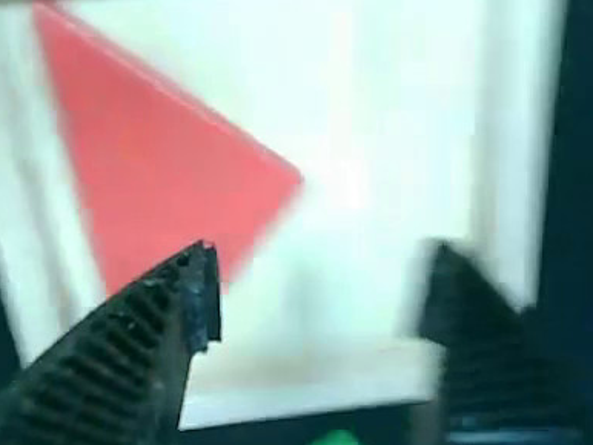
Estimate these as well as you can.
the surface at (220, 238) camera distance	6.5in
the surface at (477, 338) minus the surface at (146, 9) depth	-1.6in
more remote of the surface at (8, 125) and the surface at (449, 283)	The surface at (8, 125)
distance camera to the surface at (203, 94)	6.0in
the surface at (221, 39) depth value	5.8in
